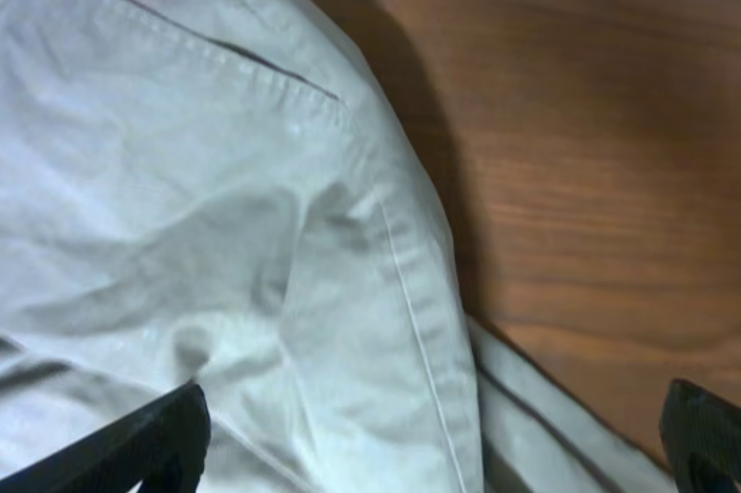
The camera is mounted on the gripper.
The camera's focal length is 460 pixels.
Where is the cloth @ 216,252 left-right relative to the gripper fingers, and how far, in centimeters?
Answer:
Just about 12.1 cm left.
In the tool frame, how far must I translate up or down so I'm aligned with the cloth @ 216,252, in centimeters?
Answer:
Shift 3.6 cm down.
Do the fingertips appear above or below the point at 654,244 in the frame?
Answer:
The fingertips appear below the point at 654,244 in the frame.
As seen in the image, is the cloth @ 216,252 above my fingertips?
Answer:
Yes.
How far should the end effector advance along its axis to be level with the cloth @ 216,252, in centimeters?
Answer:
Something like 16.0 cm.
